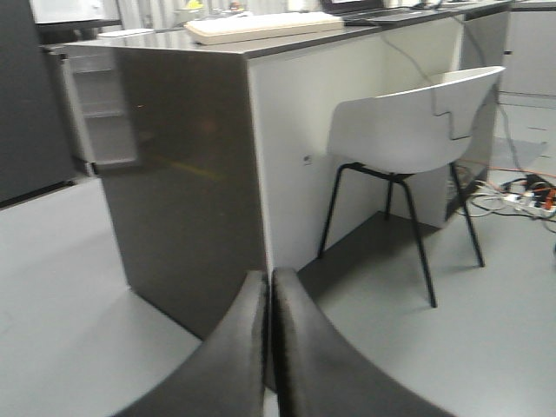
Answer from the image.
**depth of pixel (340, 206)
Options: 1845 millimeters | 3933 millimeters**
1845 millimeters

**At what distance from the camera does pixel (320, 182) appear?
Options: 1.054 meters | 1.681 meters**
1.681 meters

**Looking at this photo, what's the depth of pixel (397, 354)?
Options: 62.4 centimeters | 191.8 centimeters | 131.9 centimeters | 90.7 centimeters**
131.9 centimeters

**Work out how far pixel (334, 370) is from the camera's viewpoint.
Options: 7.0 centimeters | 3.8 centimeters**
7.0 centimeters

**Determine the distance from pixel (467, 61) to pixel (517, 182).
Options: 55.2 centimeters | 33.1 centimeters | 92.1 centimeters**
92.1 centimeters

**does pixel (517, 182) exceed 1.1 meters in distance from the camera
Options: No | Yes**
Yes

